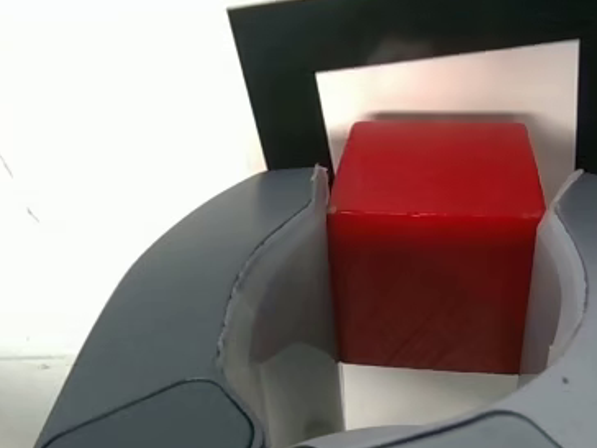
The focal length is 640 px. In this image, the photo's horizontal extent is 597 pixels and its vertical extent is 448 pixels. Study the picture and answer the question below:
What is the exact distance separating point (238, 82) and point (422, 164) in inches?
2.26

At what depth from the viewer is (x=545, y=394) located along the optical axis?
65 millimetres

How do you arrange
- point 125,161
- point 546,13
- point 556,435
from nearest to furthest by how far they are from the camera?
point 556,435
point 546,13
point 125,161

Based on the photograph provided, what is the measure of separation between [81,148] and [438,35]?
0.335 feet

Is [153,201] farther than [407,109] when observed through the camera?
Yes

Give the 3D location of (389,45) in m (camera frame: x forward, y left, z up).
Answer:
(0.151, -0.022, 0.042)

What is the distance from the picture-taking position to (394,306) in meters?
0.123

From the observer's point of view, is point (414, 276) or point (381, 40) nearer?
point (414, 276)

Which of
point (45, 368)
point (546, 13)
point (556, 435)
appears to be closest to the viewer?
point (556, 435)

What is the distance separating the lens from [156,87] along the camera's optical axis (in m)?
0.168

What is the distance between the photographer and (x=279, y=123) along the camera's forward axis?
16.7cm

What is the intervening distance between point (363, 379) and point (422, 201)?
0.337 feet

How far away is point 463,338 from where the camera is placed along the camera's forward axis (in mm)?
124

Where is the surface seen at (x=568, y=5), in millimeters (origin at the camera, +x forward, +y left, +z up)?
(139, -60, 48)

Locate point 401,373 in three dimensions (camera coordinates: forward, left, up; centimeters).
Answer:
(20.1, -3.3, -4.7)

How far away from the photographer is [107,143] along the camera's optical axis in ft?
0.590

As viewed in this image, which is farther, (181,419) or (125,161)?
(125,161)

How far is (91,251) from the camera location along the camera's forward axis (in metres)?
0.203

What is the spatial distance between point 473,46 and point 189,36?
0.068 m

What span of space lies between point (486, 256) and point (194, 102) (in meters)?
0.090

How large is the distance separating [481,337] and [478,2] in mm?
74

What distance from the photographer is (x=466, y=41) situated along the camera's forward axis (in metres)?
0.148

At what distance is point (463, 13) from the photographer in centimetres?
14.4
